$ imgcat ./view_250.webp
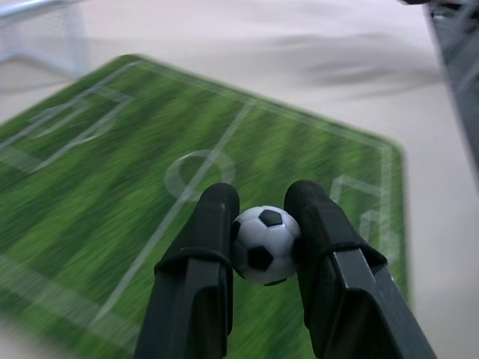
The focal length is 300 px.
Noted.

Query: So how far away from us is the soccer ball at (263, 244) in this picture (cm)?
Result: 7.5
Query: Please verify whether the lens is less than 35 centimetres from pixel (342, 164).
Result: yes
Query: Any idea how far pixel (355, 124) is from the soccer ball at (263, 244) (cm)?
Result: 18.9
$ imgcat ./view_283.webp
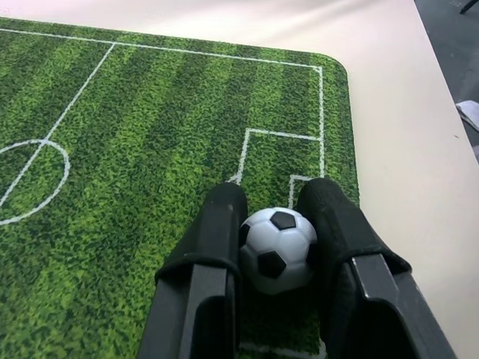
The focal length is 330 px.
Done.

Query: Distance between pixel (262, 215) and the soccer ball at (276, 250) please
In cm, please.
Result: 1.0
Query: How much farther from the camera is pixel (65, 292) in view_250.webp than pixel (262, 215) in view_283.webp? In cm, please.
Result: 3.6
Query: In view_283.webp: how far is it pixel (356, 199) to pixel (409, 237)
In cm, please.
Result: 2.0
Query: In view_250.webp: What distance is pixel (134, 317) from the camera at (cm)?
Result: 11.4
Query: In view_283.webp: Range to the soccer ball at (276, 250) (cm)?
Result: 7.4
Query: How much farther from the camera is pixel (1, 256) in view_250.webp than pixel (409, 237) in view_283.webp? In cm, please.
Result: 2.6
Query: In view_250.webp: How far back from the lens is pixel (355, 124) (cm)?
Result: 23.3
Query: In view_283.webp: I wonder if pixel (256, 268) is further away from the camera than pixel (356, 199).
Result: no
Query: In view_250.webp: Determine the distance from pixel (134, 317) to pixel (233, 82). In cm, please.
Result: 20.0
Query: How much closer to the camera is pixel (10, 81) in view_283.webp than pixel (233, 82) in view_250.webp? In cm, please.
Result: 10.4
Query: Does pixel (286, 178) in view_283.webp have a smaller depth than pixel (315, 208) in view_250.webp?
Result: no
